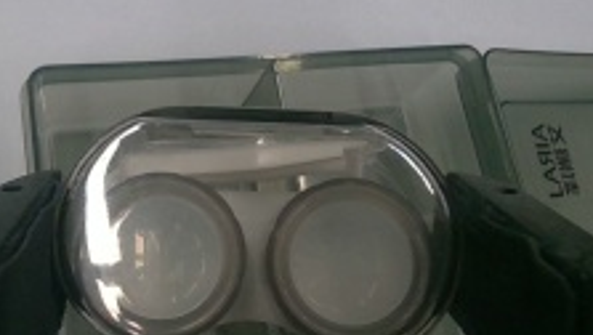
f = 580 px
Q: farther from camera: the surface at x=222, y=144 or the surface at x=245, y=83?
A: It would be the surface at x=245, y=83.
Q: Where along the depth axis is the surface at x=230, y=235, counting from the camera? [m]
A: About 0.082 m from the camera.
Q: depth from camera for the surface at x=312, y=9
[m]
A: 0.217 m or so.
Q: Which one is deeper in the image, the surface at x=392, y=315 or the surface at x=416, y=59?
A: It's the surface at x=416, y=59.
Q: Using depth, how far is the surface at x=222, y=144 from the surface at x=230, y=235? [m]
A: Estimated: 0.014 m.
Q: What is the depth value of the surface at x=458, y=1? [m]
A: Maybe 0.241 m.
